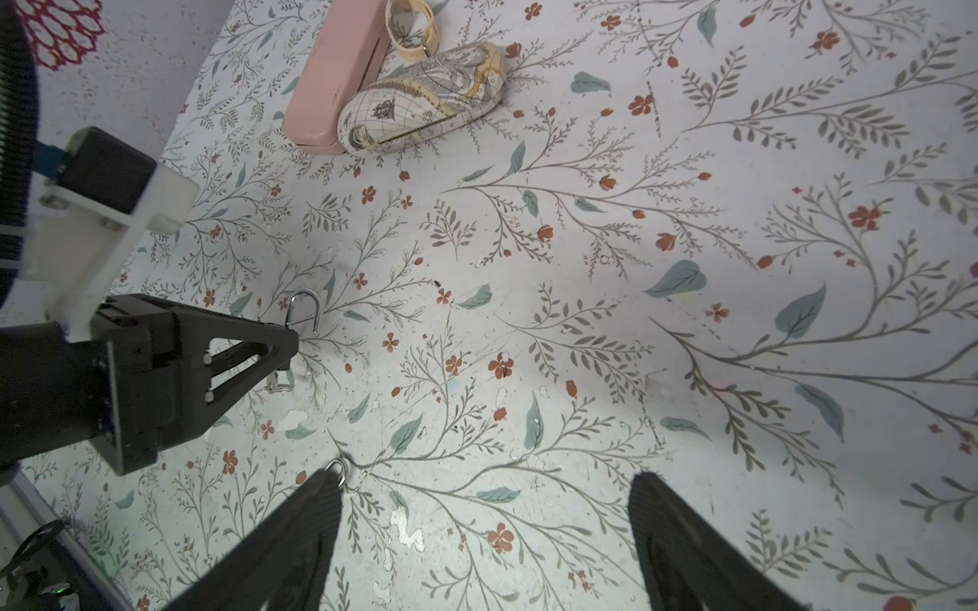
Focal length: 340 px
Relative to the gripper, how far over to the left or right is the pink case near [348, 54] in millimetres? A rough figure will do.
left by 130
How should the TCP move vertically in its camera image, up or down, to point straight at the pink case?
up
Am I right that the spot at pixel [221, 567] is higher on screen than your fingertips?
no
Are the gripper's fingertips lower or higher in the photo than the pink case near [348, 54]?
lower
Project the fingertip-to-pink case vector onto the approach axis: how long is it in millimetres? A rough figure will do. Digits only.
337
